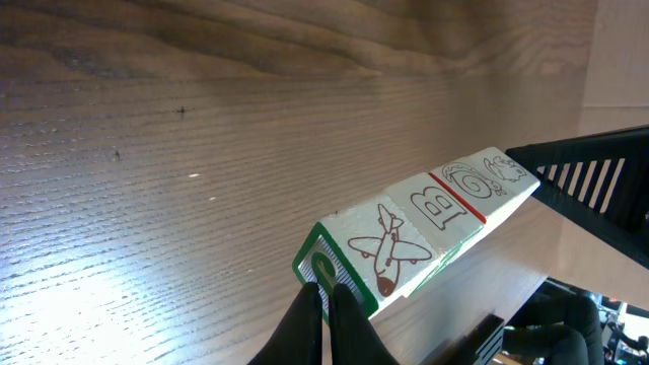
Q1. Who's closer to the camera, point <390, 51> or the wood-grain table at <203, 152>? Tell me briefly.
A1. The wood-grain table at <203, 152>.

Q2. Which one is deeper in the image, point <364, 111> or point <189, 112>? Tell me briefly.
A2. Point <364, 111>, I'd say.

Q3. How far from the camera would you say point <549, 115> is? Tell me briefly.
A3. 56.9 centimetres.

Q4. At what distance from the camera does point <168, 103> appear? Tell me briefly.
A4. Roughly 17.0 centimetres from the viewpoint.

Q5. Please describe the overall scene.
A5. A row of white blocks with printed pictures and a letter lies on a brown wood-grain surface. Black gripper fingers enter from the bottom edge, and a black slatted object is at the right. Some dark items and clutter are visible beyond the surface in the lower right corner.

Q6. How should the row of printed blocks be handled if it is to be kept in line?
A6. Grip one block gently by its opposite sides and move it slowly so that the adjoining blocks are not knocked out of line.

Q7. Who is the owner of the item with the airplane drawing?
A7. The photo cannot show that.

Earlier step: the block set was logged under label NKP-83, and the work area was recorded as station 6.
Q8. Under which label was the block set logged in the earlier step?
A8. Label NKP-83.

